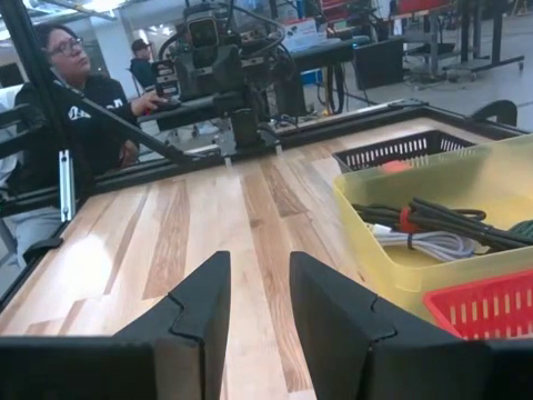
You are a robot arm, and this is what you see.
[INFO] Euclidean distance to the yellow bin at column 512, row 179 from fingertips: 44 cm
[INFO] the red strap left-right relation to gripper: Right
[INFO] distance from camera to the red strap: 36 cm
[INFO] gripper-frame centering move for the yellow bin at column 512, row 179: Right by 32 cm; down by 6 cm
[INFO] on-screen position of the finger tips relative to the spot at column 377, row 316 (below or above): Above
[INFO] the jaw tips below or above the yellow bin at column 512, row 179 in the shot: Below
